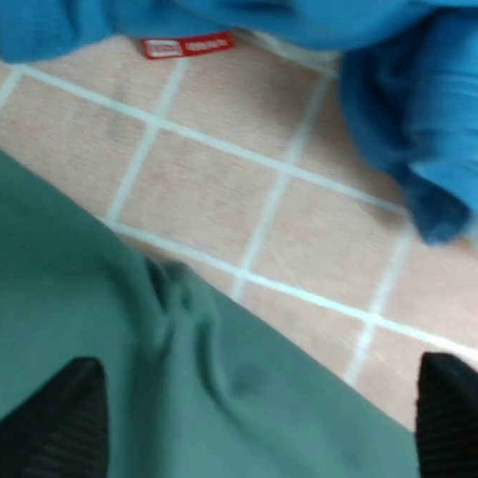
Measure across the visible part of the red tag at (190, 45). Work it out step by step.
True size ≈ 2.9 cm
Edge pixels: (141, 50), (234, 42)
Size in the image = sqrt((234 - 141)^2 + (50 - 42)^2) = 93 px
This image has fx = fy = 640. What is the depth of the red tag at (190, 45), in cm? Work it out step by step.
Distance from the camera = focal length * true size / size in the image = 640 * 2.9 / 93 = 20.0 cm
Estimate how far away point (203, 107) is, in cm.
20.6
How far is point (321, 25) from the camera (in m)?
0.146
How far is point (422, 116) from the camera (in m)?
0.153
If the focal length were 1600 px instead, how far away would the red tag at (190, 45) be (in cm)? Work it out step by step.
Distance from the camera = focal length * true size / size in the image = 1600 * 2.9 / 93 = 49.9 cm
